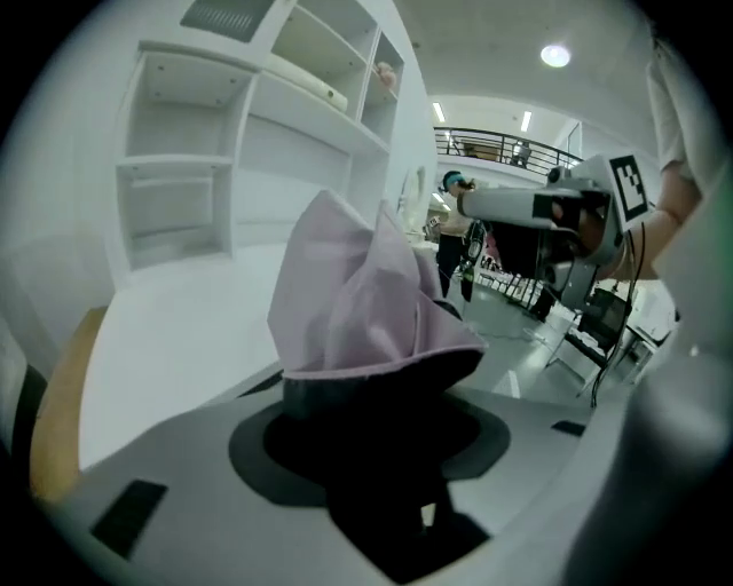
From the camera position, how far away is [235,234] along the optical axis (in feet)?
1.16

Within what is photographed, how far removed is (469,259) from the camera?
139.6 centimetres

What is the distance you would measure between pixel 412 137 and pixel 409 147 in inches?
4.64

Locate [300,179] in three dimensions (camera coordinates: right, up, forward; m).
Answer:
(-0.297, 0.516, 0.662)

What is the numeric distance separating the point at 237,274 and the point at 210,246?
0.28 meters

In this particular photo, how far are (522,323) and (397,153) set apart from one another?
2.69 meters

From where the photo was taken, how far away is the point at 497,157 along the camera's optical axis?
2.65 metres

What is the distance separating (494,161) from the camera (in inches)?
100.96

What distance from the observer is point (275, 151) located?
0.52m

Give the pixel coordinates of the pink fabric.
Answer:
[364, 300]

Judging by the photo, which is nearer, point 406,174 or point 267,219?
point 267,219

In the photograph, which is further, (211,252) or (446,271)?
(446,271)

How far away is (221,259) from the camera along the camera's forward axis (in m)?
0.37

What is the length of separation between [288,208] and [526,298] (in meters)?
4.11

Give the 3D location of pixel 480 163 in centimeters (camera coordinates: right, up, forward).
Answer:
(237.3, 275.4, 271.8)

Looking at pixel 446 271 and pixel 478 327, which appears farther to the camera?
pixel 478 327

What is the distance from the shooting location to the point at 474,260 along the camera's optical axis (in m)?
1.37

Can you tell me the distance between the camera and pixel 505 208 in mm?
110
